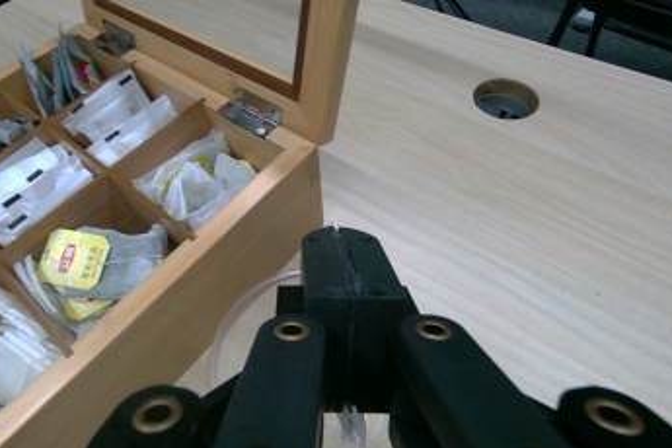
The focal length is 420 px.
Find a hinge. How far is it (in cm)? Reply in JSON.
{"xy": [250, 112], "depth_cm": 24.3}
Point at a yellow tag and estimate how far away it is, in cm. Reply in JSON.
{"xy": [71, 263], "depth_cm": 21.1}
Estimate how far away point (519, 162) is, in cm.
29.9
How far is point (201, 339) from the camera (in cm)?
23.4
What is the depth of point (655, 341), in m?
0.221
